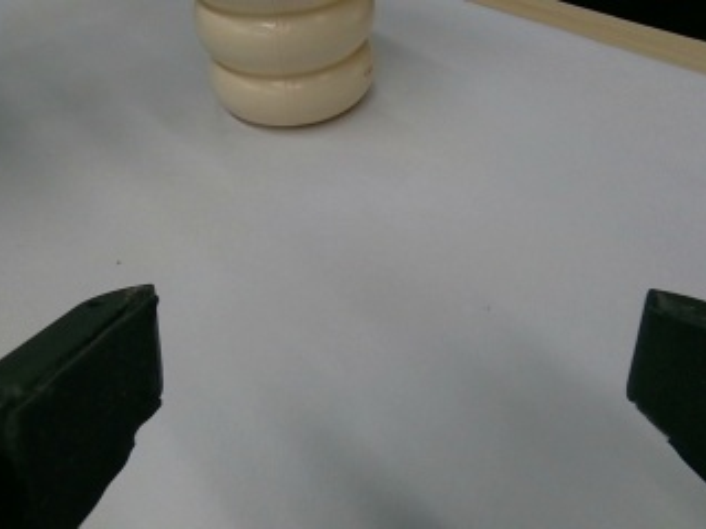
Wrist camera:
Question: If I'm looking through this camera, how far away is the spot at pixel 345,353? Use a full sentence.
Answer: Seen from the camera, the spot at pixel 345,353 lies at a depth of 18.7 cm.

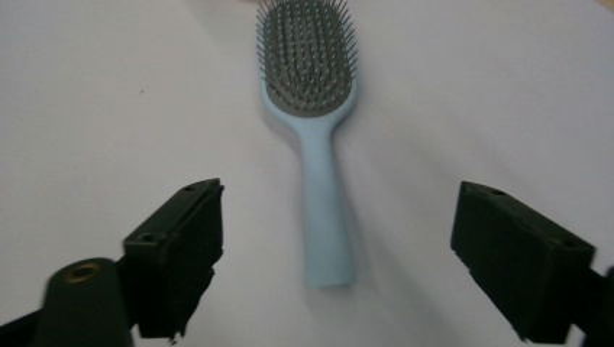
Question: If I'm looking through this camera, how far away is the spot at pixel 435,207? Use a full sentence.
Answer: Seen from the camera, the spot at pixel 435,207 lies at a depth of 20.8 cm.

